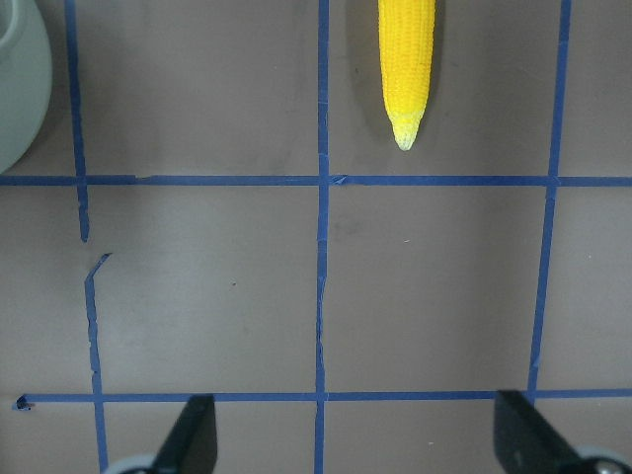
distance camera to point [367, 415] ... 51.6 centimetres
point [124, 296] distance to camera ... 48.5 centimetres
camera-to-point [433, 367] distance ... 50.8 centimetres
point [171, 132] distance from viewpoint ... 45.6 centimetres
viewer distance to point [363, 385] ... 51.0 centimetres
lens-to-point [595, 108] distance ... 46.1 centimetres
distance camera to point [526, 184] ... 47.4 centimetres
